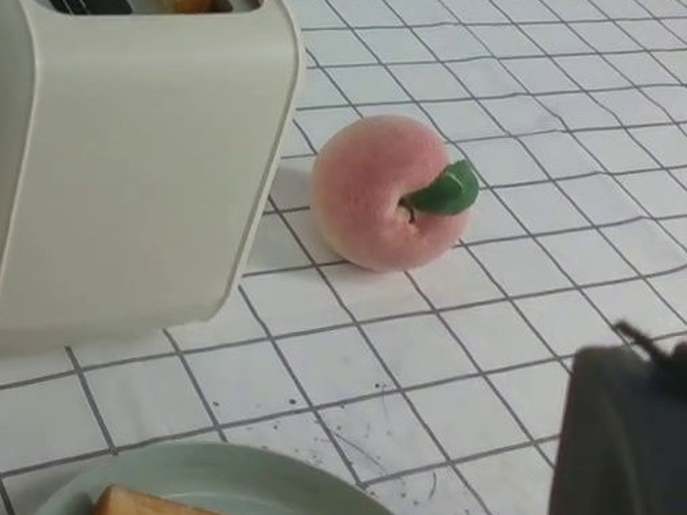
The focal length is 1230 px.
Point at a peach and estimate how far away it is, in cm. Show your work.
Pixel: (389, 197)
Opposite edges: (330, 138), (446, 249)
Apparent size = √((446 − 330)² + (249 − 138)²) = 161 px
True size ≈ 7.5 cm
Distance from the camera = focal length × true size ÷ apparent size = 1230 × 7.5 ÷ 161 = 57.3 cm
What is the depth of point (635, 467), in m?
0.09
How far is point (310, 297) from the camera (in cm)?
59.2
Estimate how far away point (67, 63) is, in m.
0.40
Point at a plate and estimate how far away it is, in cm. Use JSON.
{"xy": [250, 484], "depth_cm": 46.5}
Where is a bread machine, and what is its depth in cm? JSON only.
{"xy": [68, 111], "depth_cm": 40.8}
